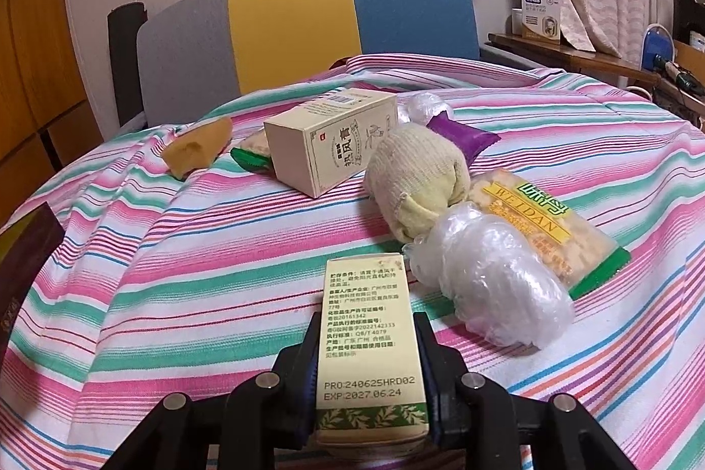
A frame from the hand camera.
Q1. In an unaltered print of this photo, which half, left or right, should you tell a friend to check for the purple sachet at pixel (462, 135)?
A1. right

Q2. Is it untrue that the rolled sock at pixel (416, 178) is not left of the green packet at pixel (252, 153)?
A2. no

Q3. Turn the picture a quarter turn clockwise: would the snack packet at pixel (543, 229) be above or below the green packet at pixel (252, 153)?
A3. below

Q4. Which side edge of the image is the snack packet at pixel (543, 229) not close to, left or right?
A4. left

